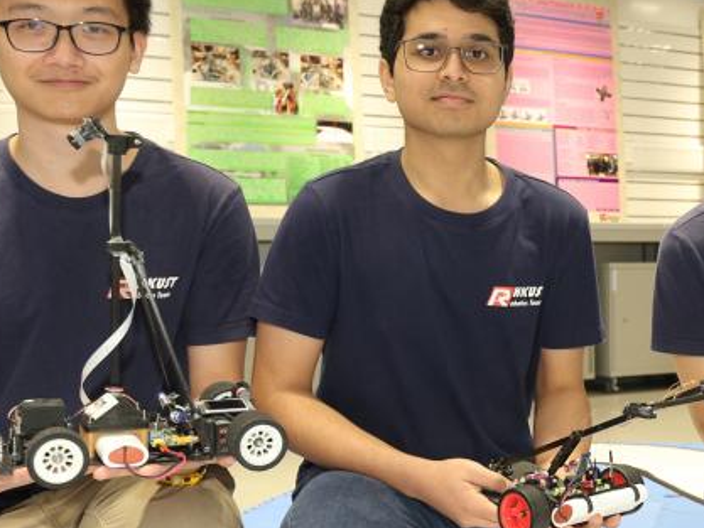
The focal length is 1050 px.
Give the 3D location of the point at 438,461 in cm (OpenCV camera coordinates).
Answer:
(15, 35, 183)

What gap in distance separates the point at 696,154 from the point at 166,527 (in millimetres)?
7762

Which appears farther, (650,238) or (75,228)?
(650,238)

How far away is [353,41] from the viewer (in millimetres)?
7444

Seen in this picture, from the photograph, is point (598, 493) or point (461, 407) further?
point (461, 407)

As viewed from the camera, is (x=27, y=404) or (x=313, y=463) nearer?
(x=27, y=404)

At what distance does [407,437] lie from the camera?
1970mm

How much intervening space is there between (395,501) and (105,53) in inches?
36.7

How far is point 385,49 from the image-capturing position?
210 cm

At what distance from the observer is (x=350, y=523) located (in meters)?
1.77

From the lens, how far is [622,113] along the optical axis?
835 cm

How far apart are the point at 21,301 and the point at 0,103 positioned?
5.01 metres

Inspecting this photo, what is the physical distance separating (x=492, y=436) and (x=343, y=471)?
300 mm

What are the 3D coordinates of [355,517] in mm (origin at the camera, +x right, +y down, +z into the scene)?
(7, 433, 1788)

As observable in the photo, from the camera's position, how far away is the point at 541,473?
65.1 inches

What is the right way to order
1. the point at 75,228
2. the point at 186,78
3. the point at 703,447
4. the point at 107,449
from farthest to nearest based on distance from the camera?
the point at 186,78 > the point at 703,447 > the point at 75,228 > the point at 107,449

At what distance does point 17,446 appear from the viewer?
58.6 inches

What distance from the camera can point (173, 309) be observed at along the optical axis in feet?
6.39

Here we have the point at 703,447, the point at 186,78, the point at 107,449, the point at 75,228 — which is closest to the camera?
the point at 107,449

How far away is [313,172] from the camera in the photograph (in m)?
7.25

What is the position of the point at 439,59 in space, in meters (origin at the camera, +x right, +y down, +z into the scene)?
(0.17, -0.38, 1.96)

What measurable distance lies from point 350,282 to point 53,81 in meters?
0.62

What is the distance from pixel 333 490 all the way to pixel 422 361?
30cm
